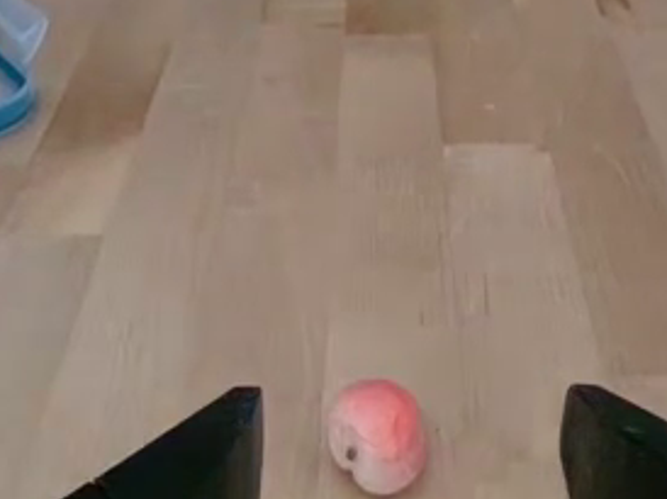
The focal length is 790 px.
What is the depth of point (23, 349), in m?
0.281
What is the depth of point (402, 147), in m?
0.356
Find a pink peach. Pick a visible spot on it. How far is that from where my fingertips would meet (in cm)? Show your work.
Where the fingertips would meet: pixel (418, 429), depth ≈ 11.0 cm
Pink peach: pixel (378, 436), depth ≈ 22.5 cm
Forward = object depth − fingertip depth = 22.5 − 11.0 = 11.5 cm
Right of the fingertips ≈ -0.1 cm
Down from the fingertips ≈ 2.2 cm
Distance = √(forward² + right² + down²) = √(11.5² + (-0.1)² + 2.2²) = 11.7 cm
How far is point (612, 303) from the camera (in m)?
0.286
